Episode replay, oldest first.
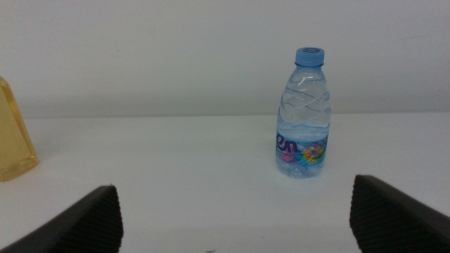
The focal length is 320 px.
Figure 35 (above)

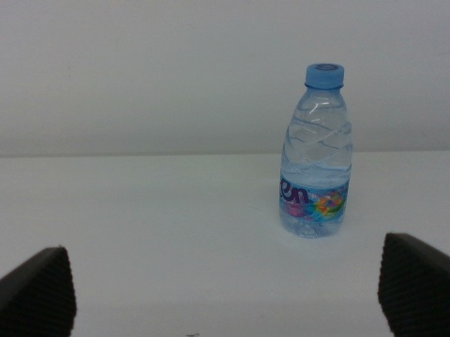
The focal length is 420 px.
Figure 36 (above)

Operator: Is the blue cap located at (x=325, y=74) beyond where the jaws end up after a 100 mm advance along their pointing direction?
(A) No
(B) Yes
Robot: B
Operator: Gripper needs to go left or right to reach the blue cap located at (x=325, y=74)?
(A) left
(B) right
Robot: B
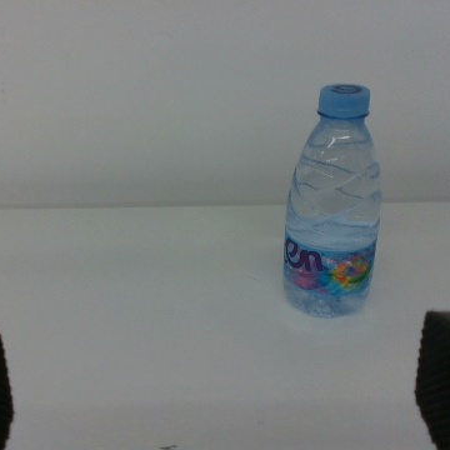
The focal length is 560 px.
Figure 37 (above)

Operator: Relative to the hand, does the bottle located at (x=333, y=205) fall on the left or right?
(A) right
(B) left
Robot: A
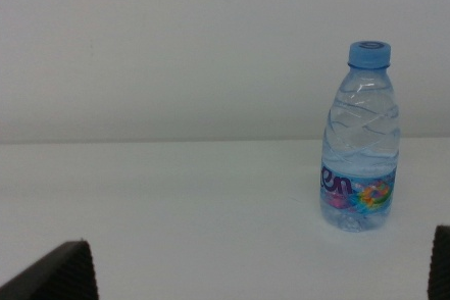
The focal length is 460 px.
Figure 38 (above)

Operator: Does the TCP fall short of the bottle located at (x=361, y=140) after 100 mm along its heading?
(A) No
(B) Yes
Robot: B
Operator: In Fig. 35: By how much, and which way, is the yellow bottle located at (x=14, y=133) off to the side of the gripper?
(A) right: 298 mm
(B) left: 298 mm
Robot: B
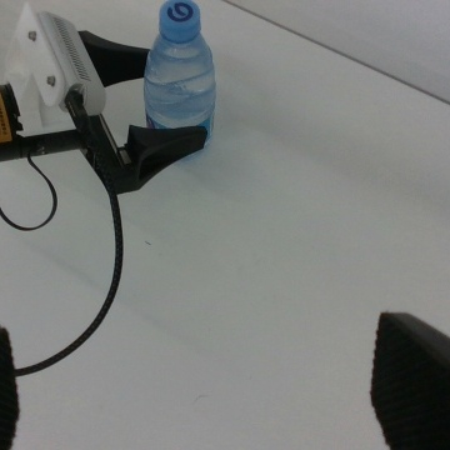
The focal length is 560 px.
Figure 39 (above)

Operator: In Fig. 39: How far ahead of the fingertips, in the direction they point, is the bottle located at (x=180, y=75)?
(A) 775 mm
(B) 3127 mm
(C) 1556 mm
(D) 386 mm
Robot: D
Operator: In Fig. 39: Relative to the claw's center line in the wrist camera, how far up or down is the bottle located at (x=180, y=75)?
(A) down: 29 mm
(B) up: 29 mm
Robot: B
